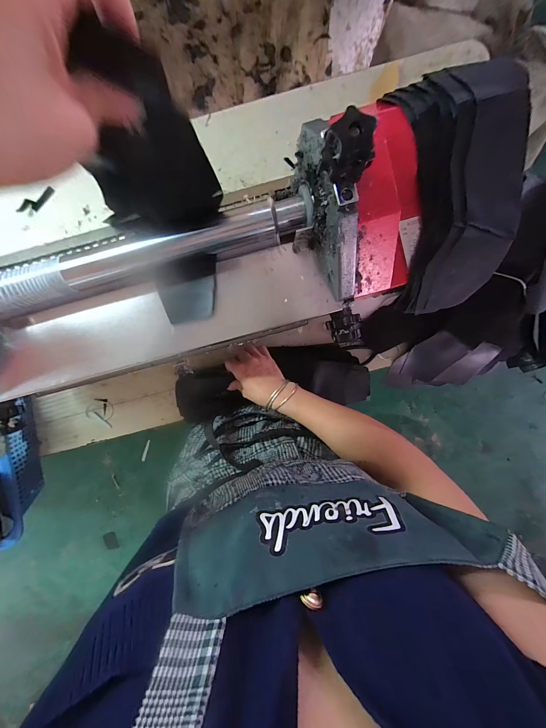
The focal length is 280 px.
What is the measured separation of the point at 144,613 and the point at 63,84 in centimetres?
27.2

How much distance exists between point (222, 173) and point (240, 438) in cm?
49.3

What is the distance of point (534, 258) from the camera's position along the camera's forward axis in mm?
458

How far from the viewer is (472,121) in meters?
0.31

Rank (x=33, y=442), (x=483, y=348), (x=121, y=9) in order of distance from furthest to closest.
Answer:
1. (x=33, y=442)
2. (x=483, y=348)
3. (x=121, y=9)

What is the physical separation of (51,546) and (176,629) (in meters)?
2.04

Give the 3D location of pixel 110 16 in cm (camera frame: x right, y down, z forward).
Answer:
(-7.4, -15.8, 12.8)

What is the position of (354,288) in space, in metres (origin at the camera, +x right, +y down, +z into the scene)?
(0.101, -0.094, 0.349)

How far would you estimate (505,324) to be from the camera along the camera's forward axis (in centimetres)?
51.0

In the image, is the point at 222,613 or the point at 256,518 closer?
the point at 222,613

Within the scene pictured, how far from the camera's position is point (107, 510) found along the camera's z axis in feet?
5.00

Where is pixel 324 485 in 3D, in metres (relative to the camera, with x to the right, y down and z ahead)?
(0.048, 0.114, 0.265)

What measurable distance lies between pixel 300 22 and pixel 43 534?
2.37 m

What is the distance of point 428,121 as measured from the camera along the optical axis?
324mm

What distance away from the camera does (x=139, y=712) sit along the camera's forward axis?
0.13 metres

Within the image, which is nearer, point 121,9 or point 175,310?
point 121,9

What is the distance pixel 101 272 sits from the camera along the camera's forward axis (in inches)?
13.33

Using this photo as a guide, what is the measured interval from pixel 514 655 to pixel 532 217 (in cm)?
56.5

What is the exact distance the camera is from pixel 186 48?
2.028ft

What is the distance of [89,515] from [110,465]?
13.82 inches

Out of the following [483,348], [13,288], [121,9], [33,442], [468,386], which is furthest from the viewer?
[468,386]

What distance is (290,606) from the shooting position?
169 millimetres

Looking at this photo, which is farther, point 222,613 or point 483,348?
point 483,348
